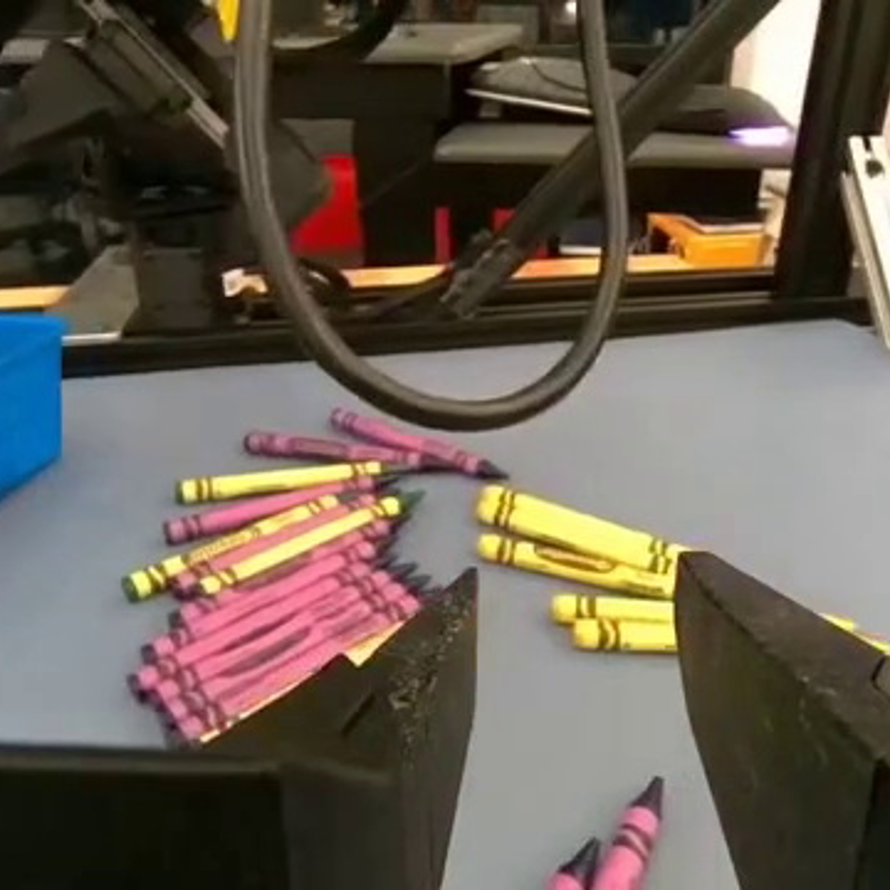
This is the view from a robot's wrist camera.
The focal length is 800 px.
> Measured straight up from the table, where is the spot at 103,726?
about 0mm
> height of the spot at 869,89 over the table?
about 128mm
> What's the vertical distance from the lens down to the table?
about 174mm
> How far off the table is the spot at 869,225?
about 65mm
